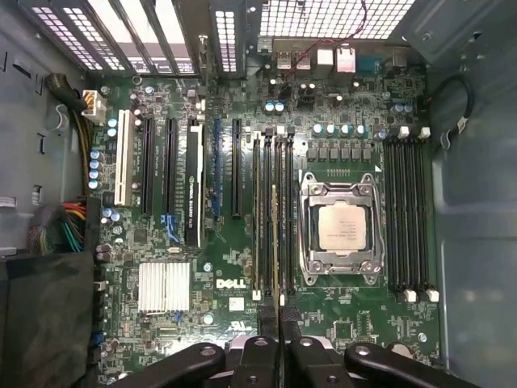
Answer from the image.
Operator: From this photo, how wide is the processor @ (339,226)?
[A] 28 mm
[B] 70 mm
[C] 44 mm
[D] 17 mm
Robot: C
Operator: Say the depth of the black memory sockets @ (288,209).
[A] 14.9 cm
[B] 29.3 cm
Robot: B
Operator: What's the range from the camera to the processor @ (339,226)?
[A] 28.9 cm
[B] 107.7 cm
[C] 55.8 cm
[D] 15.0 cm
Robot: A
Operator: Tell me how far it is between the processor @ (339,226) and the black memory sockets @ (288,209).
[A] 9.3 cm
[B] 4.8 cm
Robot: B
